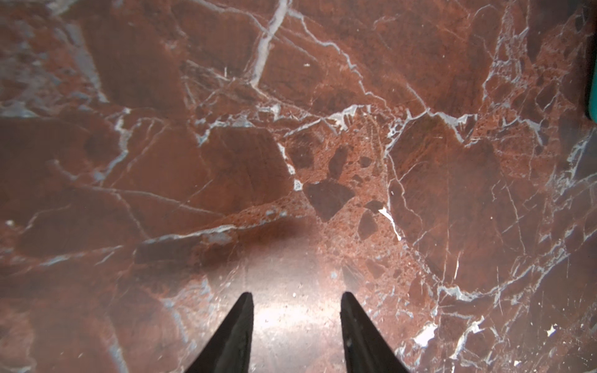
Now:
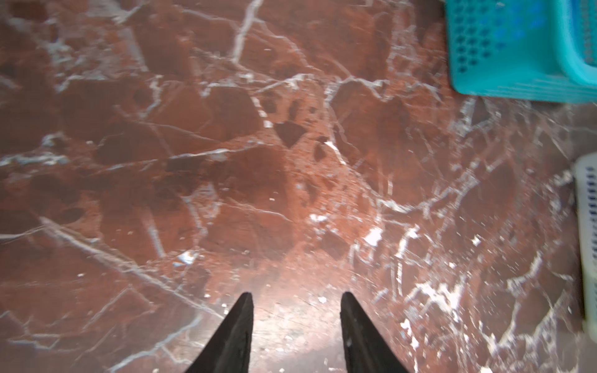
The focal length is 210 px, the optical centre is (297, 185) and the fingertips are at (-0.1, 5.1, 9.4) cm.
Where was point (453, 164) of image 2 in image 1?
[542, 234]
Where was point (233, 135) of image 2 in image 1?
[244, 204]
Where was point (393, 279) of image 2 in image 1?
out of view
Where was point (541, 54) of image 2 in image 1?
out of view
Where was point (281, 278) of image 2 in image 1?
out of view
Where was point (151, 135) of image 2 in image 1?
[113, 207]
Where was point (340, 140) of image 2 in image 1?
[401, 205]
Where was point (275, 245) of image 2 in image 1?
[293, 357]
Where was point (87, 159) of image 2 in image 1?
[8, 251]
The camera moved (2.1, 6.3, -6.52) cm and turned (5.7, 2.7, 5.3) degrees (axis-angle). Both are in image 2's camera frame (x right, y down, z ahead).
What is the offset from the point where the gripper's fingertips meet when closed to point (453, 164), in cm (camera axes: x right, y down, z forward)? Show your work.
In image 1: (542, 234)
Lens distortion: small
Without the rotation = (542, 234) rotated by (-5.7, -2.7, -5.3) degrees = (529, 231)
Disparity in x = 529 - 453 = 76 px
Pixels from centre = 529 - 297 = 232 px
Depth = (focal length × move right - pixels from centre × move ahead) / disparity = (210 × 2.1 - 232 × (-6.52)) / 76 = (441 - (-1512.64)) / 76 = 1953.64 / 76 = 25.7 cm
Right of the camera ≈ 19.1 cm
Down from the camera ≈ -2.4 cm
From the fingertips = (right, down, depth) - fingertips = (19.1, -2.4, 25.7) - (-0.1, 5.1, 9.4) = (19.2, -7.5, 16.3) cm
Would closing now pinch that exact spot? no
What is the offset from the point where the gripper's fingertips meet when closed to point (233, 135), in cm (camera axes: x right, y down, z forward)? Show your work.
In image 1: (244, 204)
Lens distortion: small
Without the rotation = (244, 204) rotated by (-5.7, -2.7, -5.3) degrees = (235, 231)
Disparity in y = 231 - 135 = 96 px
Pixels from centre = 231 - 185 = 46 px
Depth = (focal length × move down - pixels from centre × move ahead) / disparity = (210 × 6.3 - 46 × (-6.52)) / 96 = (1323 - (-299.92)) / 96 = 1622.92 / 96 = 16.9 cm
Right of the camera ≈ -5.1 cm
Down from the camera ≈ -3.8 cm
From the fingertips = (right, down, depth) - fingertips = (-5.1, -3.8, 16.9) - (-0.1, 5.1, 9.4) = (-5.0, -8.9, 7.5) cm
Would closing now pinch that exact spot? no
